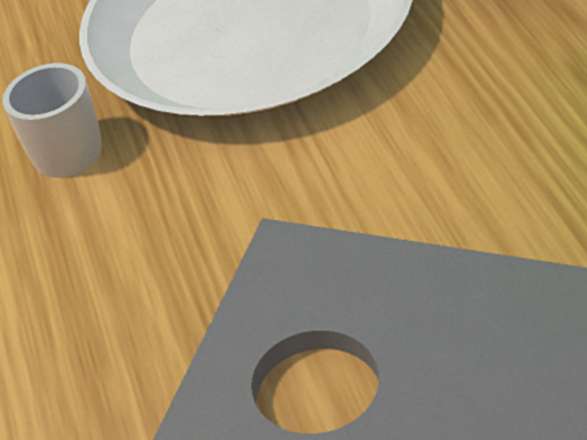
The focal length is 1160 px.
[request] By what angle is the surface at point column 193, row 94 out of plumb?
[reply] 90°
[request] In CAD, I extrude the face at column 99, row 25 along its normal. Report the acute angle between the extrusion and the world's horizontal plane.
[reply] 48°
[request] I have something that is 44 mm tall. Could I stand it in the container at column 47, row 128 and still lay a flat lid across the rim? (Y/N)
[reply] N
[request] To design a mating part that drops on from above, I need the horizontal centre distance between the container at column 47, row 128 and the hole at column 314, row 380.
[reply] 160 mm
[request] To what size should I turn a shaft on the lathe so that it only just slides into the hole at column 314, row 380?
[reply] 38 mm
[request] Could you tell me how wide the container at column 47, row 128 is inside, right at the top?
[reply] 27 mm
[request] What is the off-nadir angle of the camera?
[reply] 45°
